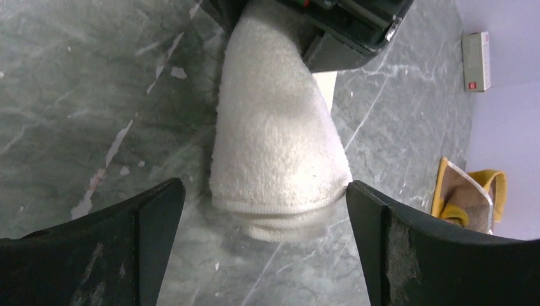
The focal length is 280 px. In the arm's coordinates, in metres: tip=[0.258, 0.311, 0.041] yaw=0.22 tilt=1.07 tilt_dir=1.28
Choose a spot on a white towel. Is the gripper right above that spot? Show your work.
White towel: pixel (280, 176)
Where the gripper would land: (264, 186)
Offset right in the image ~ -0.006 m (measured parallel to the ground, though from here the point appears right of the landing spot)
Offset up in the image ~ 0.008 m
Image right, in the arm's axes = (cos(yaw), sin(yaw)) = (cos(0.22), sin(0.22)) = (0.976, 0.218)
Image up, in the arm's axes = (-sin(yaw), cos(yaw)) = (-0.218, 0.976)
Move = offset right * image right + offset up * image up = -0.006 * (0.976, 0.218) + 0.008 * (-0.218, 0.976) = (-0.008, 0.006) m
Target = tip + move = (0.258, 0.311) + (-0.008, 0.006) = (0.250, 0.317) m
Length of the move = sqrt((-0.008)**2 + 0.006**2) = 0.010 m
Lined up (within 0.02 m)? 0.010 < 0.02, so yes
